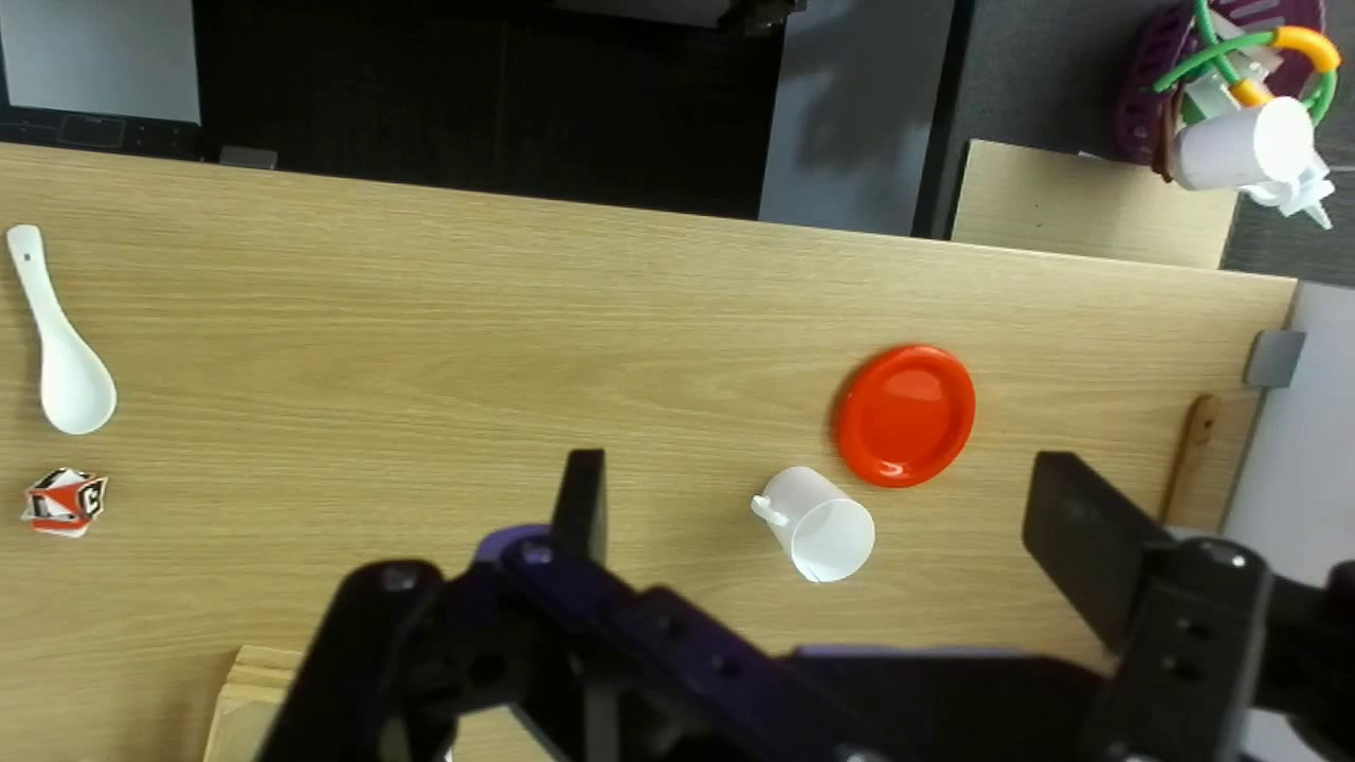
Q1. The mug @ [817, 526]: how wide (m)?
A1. 0.07 meters

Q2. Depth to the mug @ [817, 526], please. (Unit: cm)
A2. 63 centimeters

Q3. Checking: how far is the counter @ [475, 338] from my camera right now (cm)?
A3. 61 centimeters

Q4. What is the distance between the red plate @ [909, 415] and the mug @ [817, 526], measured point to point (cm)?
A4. 15 centimeters

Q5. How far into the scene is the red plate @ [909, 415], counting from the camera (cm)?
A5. 70 centimeters

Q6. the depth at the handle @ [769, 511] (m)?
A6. 0.64 meters

